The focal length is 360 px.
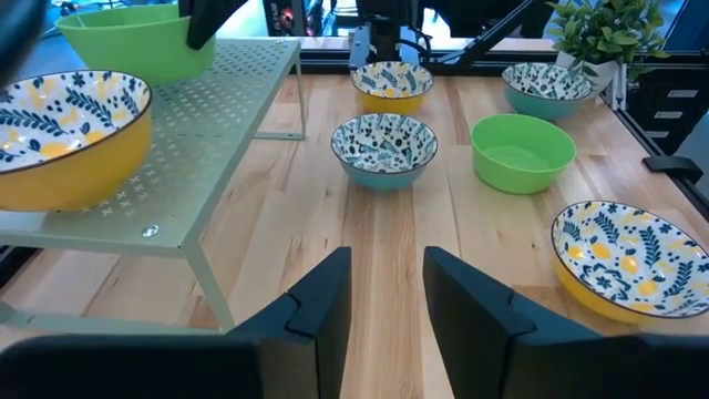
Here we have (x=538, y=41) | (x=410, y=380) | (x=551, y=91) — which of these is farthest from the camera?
(x=538, y=41)

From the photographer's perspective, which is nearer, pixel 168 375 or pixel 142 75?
pixel 168 375

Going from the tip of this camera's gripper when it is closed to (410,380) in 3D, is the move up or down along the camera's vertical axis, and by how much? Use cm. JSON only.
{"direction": "down", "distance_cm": 12.0}

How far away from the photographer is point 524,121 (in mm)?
461

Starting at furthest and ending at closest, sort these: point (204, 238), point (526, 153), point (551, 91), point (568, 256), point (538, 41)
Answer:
1. point (538, 41)
2. point (551, 91)
3. point (526, 153)
4. point (204, 238)
5. point (568, 256)

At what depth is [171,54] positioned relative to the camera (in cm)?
28.7

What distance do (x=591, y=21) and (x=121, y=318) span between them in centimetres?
68.0

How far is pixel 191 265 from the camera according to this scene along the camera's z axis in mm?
221

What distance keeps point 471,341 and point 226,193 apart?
408 mm

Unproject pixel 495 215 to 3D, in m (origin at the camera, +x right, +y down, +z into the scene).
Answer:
(0.156, 0.014, 0.403)

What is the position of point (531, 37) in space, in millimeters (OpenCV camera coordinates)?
(359, -342, 734)

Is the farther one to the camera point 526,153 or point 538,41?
point 538,41

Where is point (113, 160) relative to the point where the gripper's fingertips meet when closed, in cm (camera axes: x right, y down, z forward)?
(-14.7, -4.3, 9.1)

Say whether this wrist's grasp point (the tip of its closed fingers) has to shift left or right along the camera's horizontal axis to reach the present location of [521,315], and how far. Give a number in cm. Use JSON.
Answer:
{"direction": "right", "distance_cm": 2.0}

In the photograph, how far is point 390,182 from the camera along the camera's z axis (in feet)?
1.28

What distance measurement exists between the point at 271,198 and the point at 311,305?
0.37m

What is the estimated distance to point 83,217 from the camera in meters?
0.22

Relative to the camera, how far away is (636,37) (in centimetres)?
48.1

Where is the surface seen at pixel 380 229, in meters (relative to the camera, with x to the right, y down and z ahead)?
(0.025, 0.029, 0.392)

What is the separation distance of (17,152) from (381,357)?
296 mm

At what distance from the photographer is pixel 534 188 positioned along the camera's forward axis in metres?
0.41

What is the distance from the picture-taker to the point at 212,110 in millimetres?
313

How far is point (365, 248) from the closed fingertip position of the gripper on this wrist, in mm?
265

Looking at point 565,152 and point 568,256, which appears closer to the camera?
point 568,256

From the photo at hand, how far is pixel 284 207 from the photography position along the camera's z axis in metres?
0.42

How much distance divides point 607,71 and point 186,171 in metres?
0.59

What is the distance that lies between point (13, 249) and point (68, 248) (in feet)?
0.76
